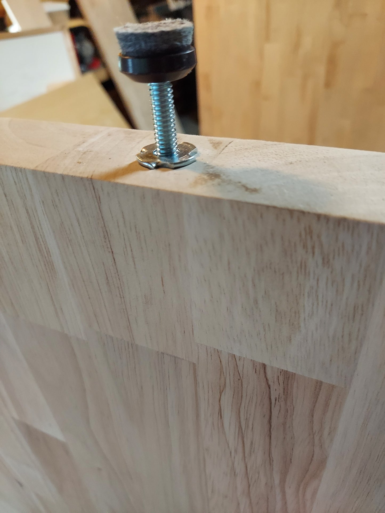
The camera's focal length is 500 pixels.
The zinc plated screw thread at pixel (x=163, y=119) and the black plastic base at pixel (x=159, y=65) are 0.019 meters apart.
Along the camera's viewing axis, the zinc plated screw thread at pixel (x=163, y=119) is 0.162 meters out.
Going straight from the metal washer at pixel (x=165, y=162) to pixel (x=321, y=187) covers 0.050 meters.
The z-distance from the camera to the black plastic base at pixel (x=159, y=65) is 0.147 meters.
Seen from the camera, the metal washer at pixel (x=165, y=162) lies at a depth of 0.161 meters.
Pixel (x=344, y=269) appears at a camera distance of 0.140 meters.
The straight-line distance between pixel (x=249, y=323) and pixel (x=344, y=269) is 0.039 meters.
